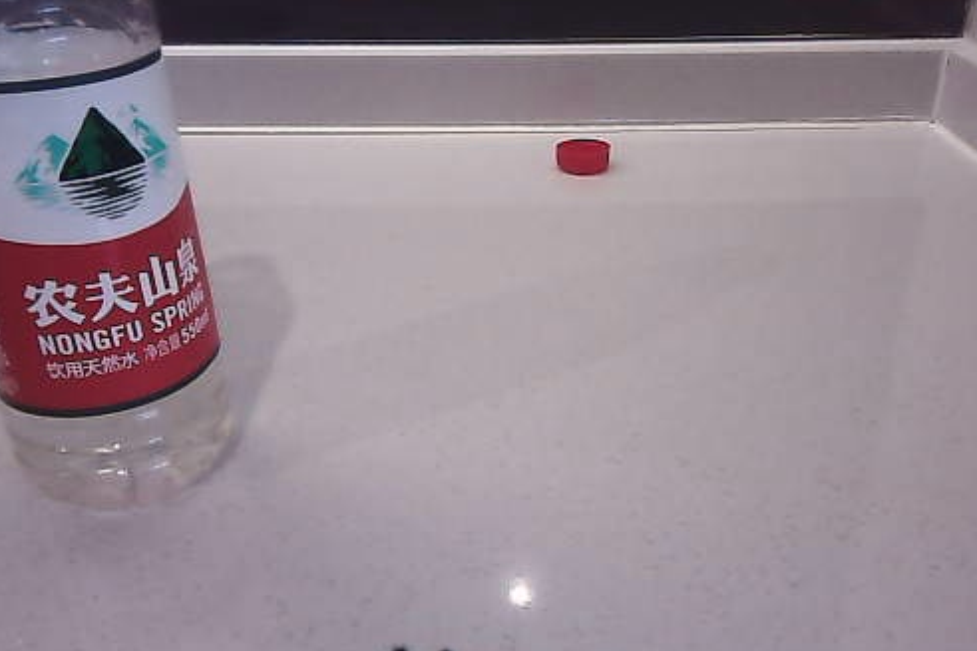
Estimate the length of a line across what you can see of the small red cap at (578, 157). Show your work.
Physical span ≈ 3.3 cm
Endpoints: (556, 157), (609, 157)
Span in the image = 609 - 556 = 53 px
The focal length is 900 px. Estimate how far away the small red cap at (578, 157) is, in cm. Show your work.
Depth = focal length × physical span / span in the image = 900 × 3.3 / 53 = 56.0 cm
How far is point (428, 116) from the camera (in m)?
0.64
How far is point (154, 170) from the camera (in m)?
0.24
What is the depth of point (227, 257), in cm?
44.1
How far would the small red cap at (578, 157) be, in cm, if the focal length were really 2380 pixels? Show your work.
Depth = focal length × physical span / span in the image = 2380 × 3.3 / 53 = 148.2 cm
